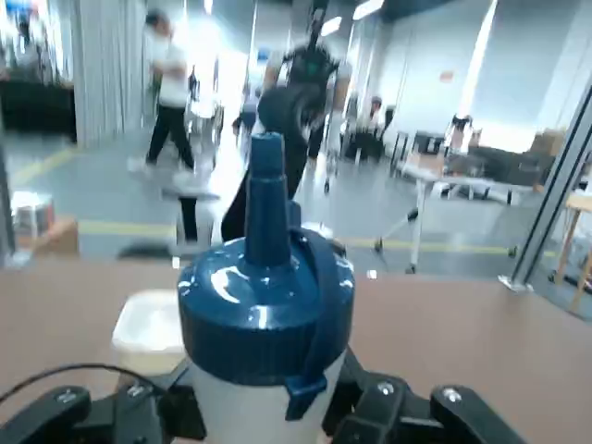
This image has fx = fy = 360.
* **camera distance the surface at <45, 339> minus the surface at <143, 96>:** -6.3 meters
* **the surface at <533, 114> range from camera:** 4.3 meters
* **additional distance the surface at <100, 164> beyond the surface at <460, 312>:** 3.6 meters
